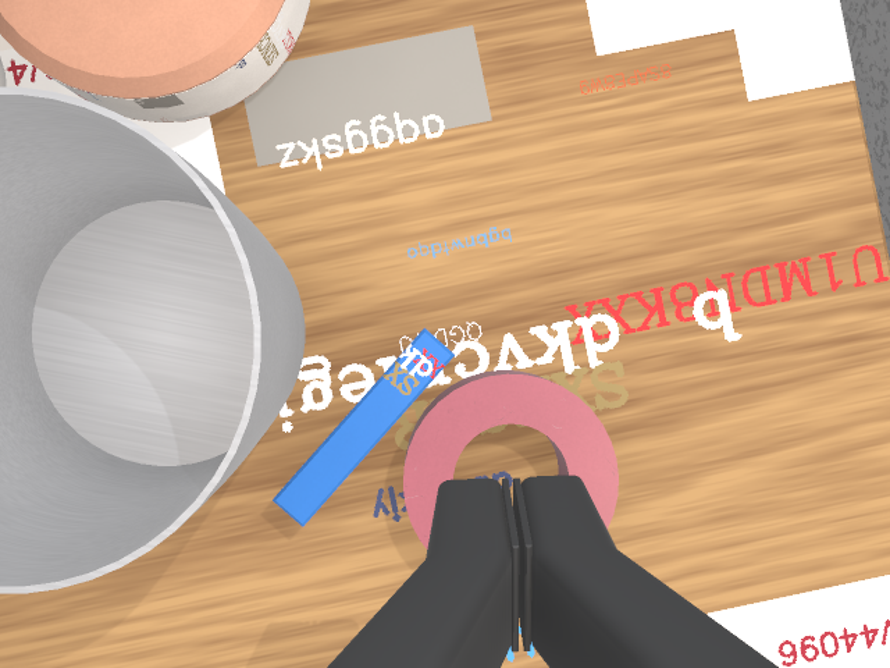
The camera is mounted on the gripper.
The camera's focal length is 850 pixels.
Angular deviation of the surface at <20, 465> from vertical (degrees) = 4
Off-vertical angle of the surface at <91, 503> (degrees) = 4
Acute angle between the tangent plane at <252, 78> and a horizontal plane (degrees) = 90
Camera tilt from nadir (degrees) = 2
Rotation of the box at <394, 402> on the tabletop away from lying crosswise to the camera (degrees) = 48
